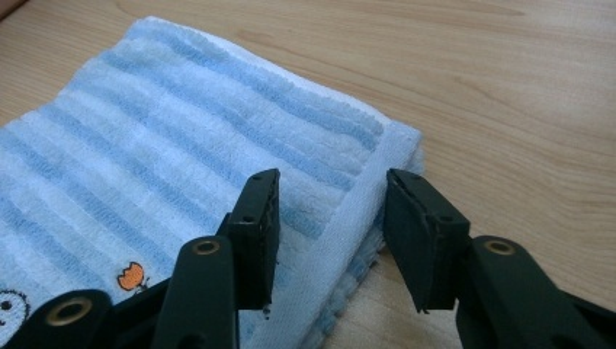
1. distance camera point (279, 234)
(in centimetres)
10.2 cm
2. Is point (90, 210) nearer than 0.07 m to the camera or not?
Nope
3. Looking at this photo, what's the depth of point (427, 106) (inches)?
5.5 in
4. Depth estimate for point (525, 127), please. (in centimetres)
13.1 cm
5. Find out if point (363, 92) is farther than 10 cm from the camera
Yep
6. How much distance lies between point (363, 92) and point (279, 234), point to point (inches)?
3.2 in
